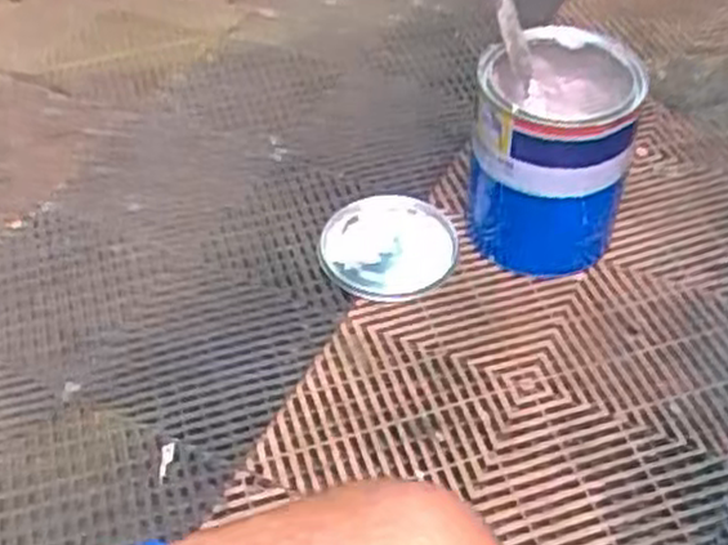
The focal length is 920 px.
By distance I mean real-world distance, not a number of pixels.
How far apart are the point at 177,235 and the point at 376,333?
0.884 ft

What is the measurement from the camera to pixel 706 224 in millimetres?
1027

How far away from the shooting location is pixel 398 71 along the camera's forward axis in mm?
1251

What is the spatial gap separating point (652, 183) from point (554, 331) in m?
0.242

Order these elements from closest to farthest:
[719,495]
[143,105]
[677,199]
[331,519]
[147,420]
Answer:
[331,519], [719,495], [147,420], [677,199], [143,105]

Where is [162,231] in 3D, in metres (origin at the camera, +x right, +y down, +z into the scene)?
(-0.229, -0.047, 1.051)

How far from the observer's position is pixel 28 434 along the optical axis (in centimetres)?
87.5

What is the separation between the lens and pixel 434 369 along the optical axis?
0.904 meters

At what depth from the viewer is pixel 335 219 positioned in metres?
1.042

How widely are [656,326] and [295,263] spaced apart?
0.389 meters

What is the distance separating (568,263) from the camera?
3.200ft

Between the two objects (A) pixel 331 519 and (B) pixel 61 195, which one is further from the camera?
(B) pixel 61 195

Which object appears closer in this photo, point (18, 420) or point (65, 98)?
point (18, 420)

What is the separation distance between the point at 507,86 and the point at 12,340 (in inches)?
22.55

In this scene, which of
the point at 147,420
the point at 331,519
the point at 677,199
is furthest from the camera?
the point at 677,199

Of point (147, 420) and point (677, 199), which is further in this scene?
point (677, 199)

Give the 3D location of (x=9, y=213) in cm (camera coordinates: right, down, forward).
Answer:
(-41.5, -6.9, 108.4)

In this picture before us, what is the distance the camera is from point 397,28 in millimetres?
1344

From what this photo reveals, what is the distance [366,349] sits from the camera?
932 millimetres

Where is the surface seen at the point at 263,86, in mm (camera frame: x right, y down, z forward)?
(-128, -236, 1178)

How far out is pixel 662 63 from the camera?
1.188m

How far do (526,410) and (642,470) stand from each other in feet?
0.389

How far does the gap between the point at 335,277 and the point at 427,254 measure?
0.103 metres
